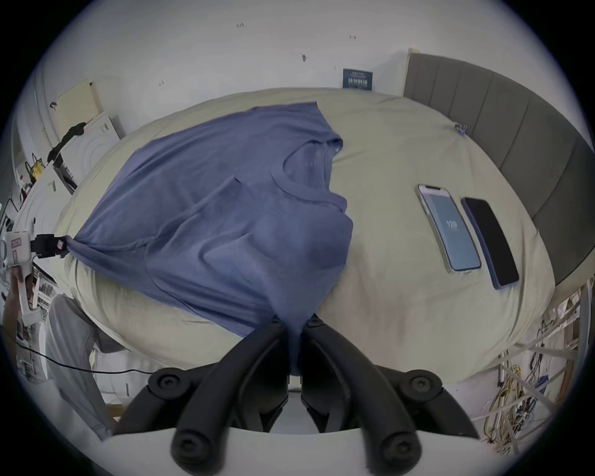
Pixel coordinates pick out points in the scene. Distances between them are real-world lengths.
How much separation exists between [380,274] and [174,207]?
0.940 ft

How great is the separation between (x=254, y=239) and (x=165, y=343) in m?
0.155

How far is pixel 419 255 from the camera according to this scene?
17.0 centimetres

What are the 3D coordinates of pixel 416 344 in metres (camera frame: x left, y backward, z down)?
(-0.111, -0.120, 0.099)

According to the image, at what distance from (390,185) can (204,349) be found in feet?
1.006

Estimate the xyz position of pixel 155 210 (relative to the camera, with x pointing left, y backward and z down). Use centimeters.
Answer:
(22.7, -22.0, -4.4)

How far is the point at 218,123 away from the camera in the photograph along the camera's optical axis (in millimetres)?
378

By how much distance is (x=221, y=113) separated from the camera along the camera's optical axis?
472 mm

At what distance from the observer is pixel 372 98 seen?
509 mm

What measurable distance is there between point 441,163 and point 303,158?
28.7 centimetres

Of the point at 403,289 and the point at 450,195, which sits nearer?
the point at 403,289

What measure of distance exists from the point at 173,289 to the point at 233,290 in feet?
0.251

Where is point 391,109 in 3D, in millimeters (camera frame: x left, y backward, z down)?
(-303, -414, -417)

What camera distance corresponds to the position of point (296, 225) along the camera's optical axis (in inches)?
7.03

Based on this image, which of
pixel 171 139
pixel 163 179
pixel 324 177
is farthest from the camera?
pixel 171 139

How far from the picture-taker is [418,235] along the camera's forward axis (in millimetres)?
184

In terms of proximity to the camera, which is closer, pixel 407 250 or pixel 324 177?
pixel 407 250

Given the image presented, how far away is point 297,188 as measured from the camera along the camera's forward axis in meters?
0.214

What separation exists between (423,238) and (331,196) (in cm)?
12.7

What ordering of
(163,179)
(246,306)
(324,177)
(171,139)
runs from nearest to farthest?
(246,306) < (324,177) < (163,179) < (171,139)

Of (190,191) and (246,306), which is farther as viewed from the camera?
(190,191)

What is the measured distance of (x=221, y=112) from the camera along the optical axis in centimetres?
48.3

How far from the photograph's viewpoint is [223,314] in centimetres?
14.7
